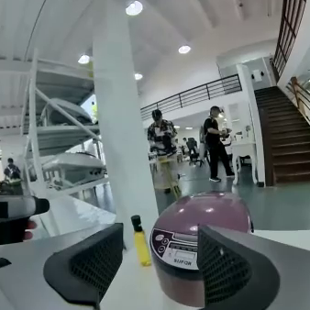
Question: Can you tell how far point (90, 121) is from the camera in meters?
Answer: 1.08 metres

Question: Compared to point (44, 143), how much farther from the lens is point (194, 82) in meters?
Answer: 5.35 metres

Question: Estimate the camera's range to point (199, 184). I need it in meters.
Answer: 3.01 metres

